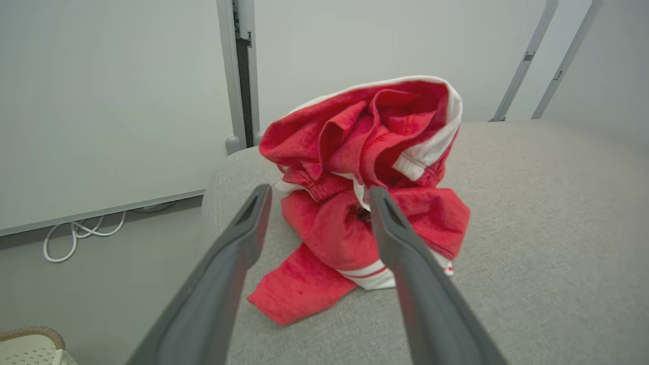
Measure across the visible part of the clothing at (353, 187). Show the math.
Real size ≈ 16.3 cm
Opposite edges: (347, 89), (361, 287)
Size in pixels = √((361 - 347)² + (287 - 89)²) = 198 px
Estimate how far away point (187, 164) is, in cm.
67.9
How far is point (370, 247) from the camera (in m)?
0.189
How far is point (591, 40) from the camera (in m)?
0.745
